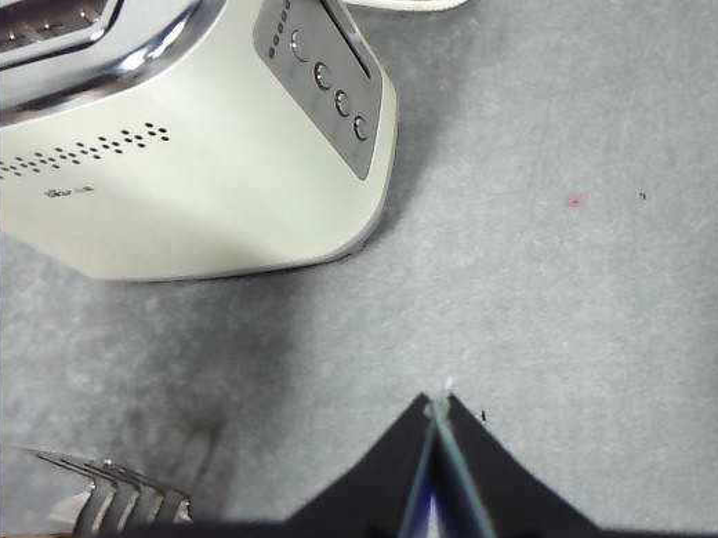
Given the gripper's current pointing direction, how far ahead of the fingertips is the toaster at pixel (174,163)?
I'd say 0.173 m.
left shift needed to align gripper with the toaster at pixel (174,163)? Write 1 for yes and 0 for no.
1
